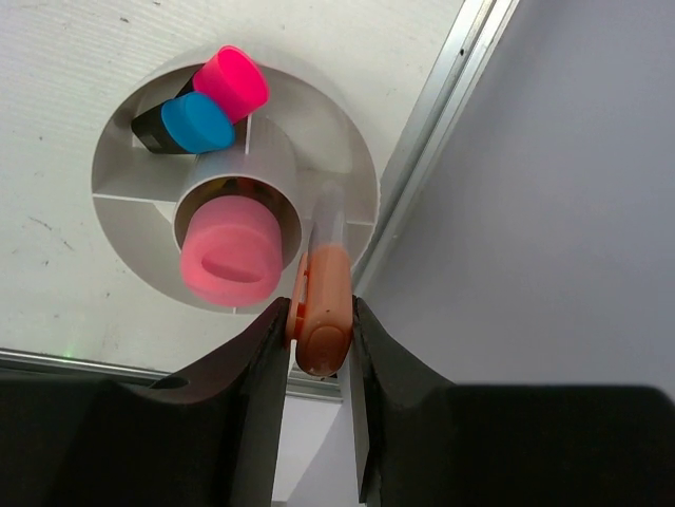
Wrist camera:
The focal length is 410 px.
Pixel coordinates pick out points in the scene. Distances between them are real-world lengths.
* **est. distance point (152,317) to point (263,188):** 236 millimetres
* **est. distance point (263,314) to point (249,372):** 43 millimetres
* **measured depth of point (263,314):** 124 millimetres
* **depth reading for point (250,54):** 262 millimetres
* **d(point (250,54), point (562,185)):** 207 millimetres
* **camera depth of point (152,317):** 370 millimetres
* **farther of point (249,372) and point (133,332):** point (133,332)
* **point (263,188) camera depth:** 195 millimetres
